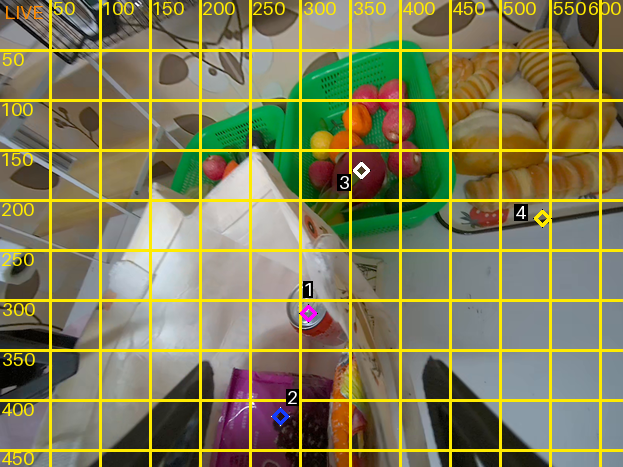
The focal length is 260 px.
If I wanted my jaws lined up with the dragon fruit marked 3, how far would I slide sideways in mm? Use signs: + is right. 68
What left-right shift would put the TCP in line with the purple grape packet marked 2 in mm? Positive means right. -38
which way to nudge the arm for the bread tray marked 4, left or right right
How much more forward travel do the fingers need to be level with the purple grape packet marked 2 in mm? 94
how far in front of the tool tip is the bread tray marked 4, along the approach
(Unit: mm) 263
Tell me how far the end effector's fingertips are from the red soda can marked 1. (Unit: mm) 221
